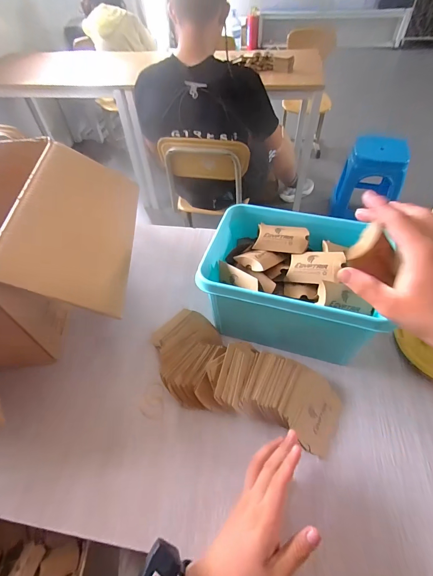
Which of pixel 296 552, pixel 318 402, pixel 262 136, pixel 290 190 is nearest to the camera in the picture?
pixel 296 552

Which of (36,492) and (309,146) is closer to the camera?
(36,492)

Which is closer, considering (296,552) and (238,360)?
(296,552)

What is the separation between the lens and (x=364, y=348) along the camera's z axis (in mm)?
499

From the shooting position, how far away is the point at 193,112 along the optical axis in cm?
102.0

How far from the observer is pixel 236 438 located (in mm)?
434

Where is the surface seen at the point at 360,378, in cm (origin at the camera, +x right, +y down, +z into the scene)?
(23.3, 14.7, 48.4)

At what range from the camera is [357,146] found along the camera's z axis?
1547mm

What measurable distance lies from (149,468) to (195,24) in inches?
46.78

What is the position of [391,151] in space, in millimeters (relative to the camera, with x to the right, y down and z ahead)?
(863, -674, 1475)

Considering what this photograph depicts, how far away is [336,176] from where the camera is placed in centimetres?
223.4

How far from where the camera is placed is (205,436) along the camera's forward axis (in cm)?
43.6

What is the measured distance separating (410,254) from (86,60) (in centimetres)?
235.9

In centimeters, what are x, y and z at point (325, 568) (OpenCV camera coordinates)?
(12.4, 32.0, 34.1)

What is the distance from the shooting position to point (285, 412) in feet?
1.383

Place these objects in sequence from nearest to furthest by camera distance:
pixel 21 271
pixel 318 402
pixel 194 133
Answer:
pixel 21 271 < pixel 318 402 < pixel 194 133

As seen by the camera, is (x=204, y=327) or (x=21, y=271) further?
(x=204, y=327)

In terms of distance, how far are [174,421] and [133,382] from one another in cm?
9.6

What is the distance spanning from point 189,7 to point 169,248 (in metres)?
0.784

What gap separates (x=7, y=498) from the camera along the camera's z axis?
402mm

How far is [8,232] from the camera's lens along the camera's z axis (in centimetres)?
41.0

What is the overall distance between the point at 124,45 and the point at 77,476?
2519 mm

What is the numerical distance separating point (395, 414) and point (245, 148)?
3.098 feet
